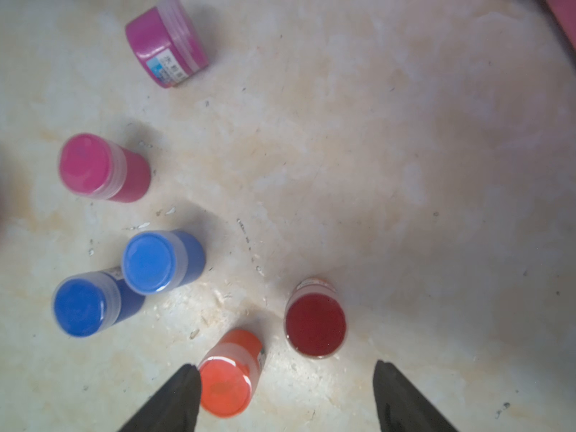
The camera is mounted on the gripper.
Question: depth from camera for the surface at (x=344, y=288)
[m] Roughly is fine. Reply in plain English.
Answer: The surface at (x=344, y=288) lies at roughly 0.15 m from the camera.

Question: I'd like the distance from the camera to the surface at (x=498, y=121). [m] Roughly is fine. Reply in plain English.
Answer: The scene depth at the surface at (x=498, y=121) is 0.14 m.

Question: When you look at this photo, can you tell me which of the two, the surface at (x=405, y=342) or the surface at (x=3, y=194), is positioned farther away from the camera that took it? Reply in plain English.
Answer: Of the surface at (x=405, y=342) and the surface at (x=3, y=194), the camera is farther from the surface at (x=3, y=194).

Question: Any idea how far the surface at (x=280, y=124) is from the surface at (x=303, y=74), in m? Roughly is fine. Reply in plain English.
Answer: The surface at (x=280, y=124) and the surface at (x=303, y=74) are 0.03 m apart.

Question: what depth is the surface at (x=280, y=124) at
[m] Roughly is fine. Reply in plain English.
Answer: The z-distance from the camera to the surface at (x=280, y=124) is 0.16 m.

